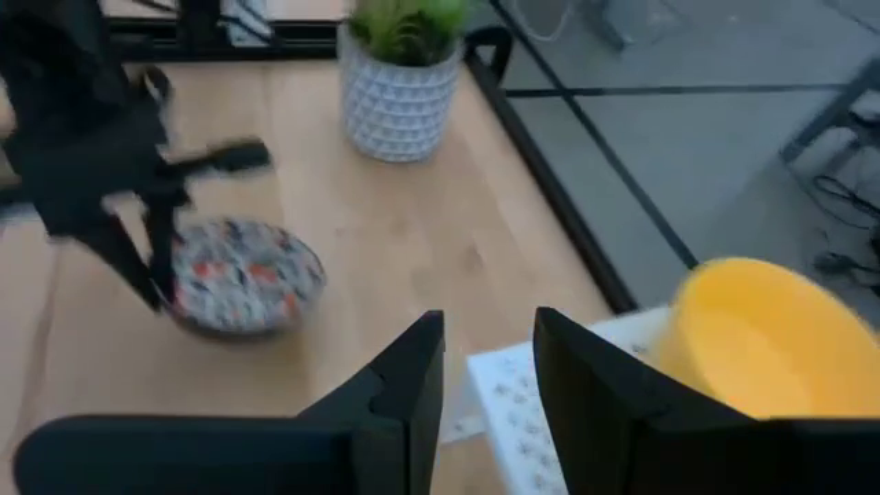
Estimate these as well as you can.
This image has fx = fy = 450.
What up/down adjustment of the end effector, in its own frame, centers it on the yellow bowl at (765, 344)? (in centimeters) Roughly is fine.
down: 10 centimeters
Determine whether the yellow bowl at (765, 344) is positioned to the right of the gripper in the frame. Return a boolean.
true
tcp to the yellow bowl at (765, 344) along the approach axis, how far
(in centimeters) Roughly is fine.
approximately 14 centimeters
